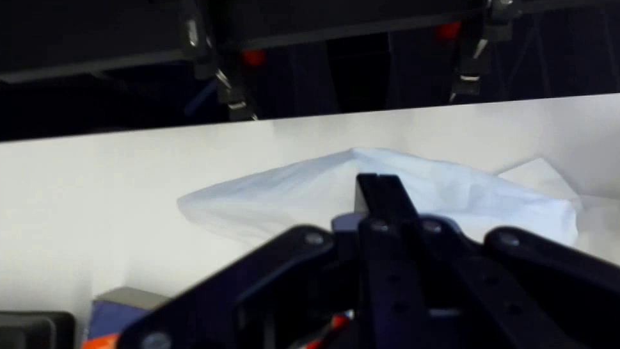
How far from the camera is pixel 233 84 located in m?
0.370

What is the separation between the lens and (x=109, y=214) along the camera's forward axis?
1.584ft

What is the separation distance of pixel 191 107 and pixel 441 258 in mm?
1133

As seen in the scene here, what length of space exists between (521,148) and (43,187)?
488 millimetres

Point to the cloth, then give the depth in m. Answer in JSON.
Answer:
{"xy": [455, 193], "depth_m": 0.209}

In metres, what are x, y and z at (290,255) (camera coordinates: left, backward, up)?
(0.005, -0.113, -0.019)

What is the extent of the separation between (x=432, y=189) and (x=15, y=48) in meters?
0.338

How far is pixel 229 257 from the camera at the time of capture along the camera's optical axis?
467 millimetres

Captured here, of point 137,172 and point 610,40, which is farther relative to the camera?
point 610,40

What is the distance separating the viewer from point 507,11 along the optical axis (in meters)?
0.280

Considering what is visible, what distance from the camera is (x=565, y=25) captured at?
4.093ft

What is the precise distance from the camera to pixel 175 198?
47.9 cm

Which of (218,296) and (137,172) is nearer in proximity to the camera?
(218,296)

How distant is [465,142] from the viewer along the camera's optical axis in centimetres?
45.7

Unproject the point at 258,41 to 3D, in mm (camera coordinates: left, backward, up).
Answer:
(38, -340, 97)

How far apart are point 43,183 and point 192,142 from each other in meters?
0.168

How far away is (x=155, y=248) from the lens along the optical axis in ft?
1.556

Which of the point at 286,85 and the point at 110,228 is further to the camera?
the point at 286,85
